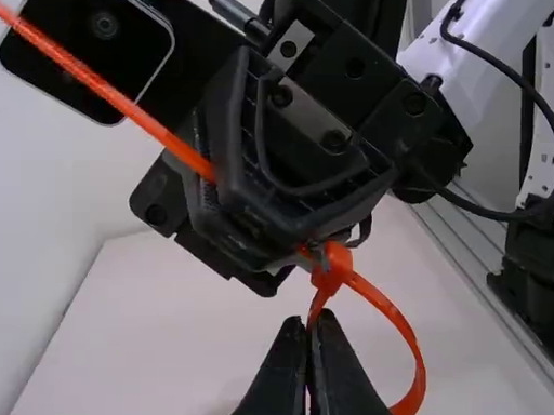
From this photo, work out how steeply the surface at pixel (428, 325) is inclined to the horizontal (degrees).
approx. 0 deg
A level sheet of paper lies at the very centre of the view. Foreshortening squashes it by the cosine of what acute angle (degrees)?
approx. 63 deg
